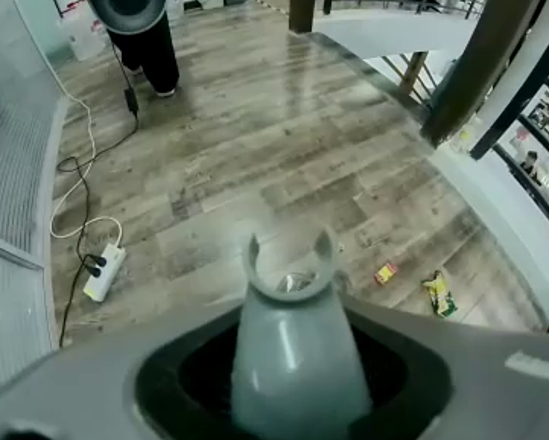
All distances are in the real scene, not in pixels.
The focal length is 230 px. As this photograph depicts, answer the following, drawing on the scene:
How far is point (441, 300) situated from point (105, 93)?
85.58 inches

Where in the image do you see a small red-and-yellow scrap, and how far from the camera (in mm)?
(387, 274), 767 mm

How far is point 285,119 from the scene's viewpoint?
3.575ft

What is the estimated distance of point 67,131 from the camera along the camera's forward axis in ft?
3.578

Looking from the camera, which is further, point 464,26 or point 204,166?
point 464,26

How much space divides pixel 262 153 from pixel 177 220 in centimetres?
46.7

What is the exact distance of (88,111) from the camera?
3.797ft

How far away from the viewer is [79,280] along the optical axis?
75.4 cm

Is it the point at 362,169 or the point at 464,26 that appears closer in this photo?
the point at 362,169

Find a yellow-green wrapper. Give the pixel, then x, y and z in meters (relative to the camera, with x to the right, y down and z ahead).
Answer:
(441, 294), at (0.594, 0.286, 0.712)

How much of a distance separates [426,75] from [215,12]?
3.501 meters

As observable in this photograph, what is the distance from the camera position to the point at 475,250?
0.796m

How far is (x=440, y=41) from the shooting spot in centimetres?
230.7

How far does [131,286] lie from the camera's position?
0.758 meters

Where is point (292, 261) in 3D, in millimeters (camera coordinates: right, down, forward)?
(63, 145, 803)

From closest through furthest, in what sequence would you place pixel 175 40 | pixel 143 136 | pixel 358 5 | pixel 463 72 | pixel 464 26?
pixel 463 72 → pixel 143 136 → pixel 175 40 → pixel 358 5 → pixel 464 26

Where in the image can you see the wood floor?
(244, 134)

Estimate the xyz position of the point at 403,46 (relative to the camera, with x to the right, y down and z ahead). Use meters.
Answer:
(1.646, -2.140, 2.147)

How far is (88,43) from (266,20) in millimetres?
1756

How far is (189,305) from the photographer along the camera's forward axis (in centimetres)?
73.9

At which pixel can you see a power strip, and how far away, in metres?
(105, 274), 0.738 metres

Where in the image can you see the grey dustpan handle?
(289, 332)
